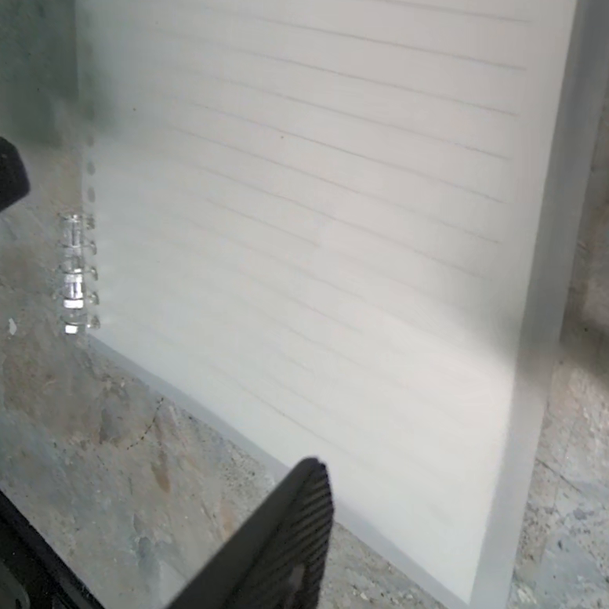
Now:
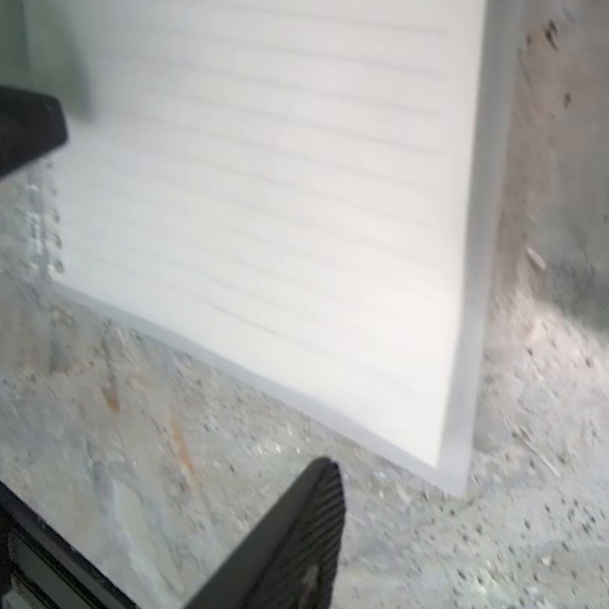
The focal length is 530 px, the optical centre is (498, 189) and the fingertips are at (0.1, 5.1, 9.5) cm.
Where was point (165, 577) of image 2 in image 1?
out of view
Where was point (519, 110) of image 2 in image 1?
out of view
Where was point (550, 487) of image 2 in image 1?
out of view
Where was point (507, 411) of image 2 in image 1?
[601, 552]
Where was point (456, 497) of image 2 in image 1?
out of view
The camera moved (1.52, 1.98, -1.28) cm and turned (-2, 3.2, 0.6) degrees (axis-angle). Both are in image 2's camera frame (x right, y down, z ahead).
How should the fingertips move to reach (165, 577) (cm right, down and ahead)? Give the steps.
In image 1: out of view, so can't triangulate
Estimated depth: about 22.5 cm
Right of the camera: about -14.2 cm
Down from the camera: about 15.4 cm
Offset = (right, down, depth) - fingertips = (-14.2, 15.4, 22.5) - (0.1, 5.1, 9.5) = (-14.3, 10.3, 13.0) cm
Is that point where the fingertips would close? no
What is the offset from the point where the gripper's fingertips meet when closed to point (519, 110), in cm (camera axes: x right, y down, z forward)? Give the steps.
In image 1: out of view, so can't triangulate
Estimated depth: about 12.3 cm
Right of the camera = (x - centre x) * depth / focal length = (519 - 498) * 12.3 / 530 = 0.5 cm
Down from the camera = (y - centre y) * depth / focal length = (110 - 189) * 12.3 / 530 = -1.8 cm
Offset = (right, down, depth) - fingertips = (0.5, -1.8, 12.3) - (0.1, 5.1, 9.5) = (0.4, -6.9, 2.8) cm
Is that point where the fingertips would close? no
